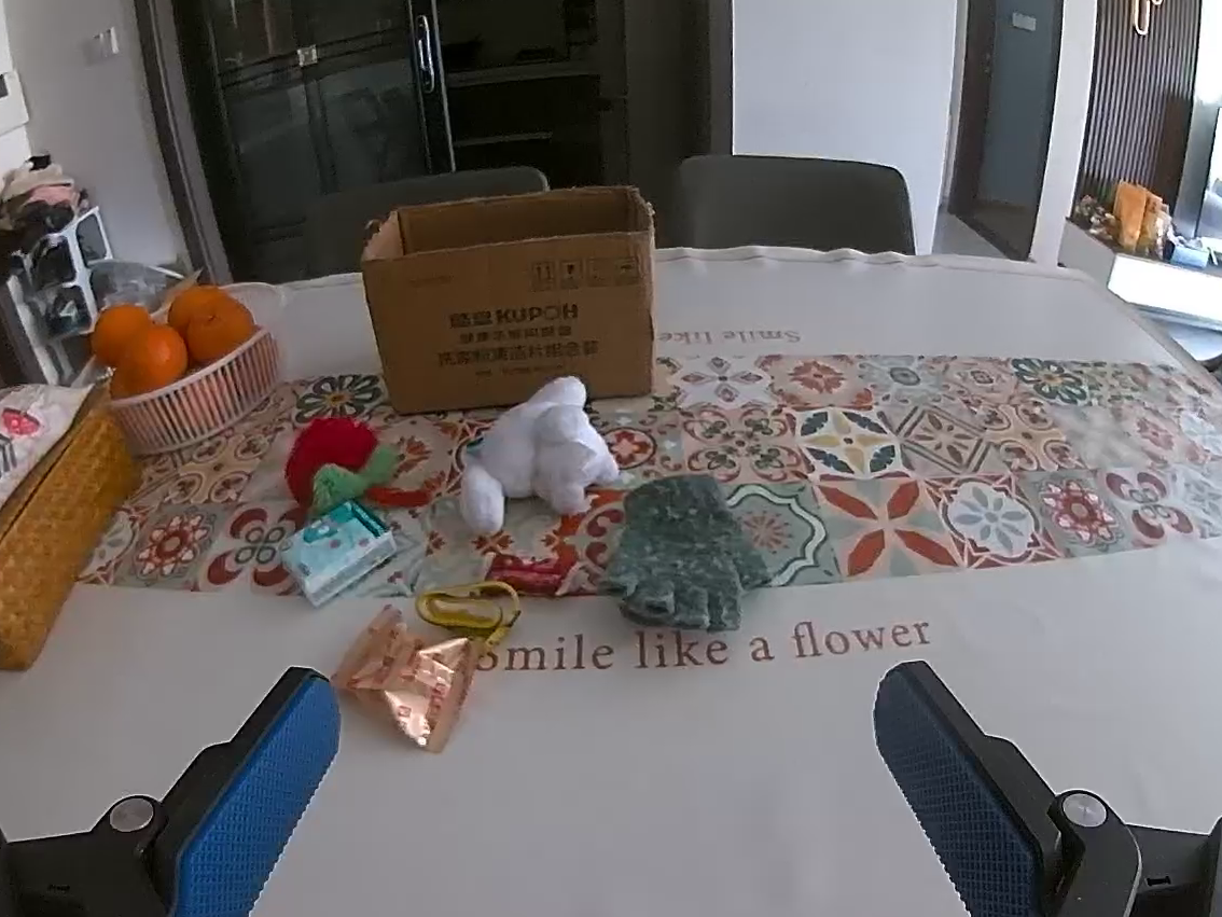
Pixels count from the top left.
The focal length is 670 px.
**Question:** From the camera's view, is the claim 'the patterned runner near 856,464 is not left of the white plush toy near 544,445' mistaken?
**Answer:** No

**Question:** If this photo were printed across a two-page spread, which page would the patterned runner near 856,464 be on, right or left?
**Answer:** Right

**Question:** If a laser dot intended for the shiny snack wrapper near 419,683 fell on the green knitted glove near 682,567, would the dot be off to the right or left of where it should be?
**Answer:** Right

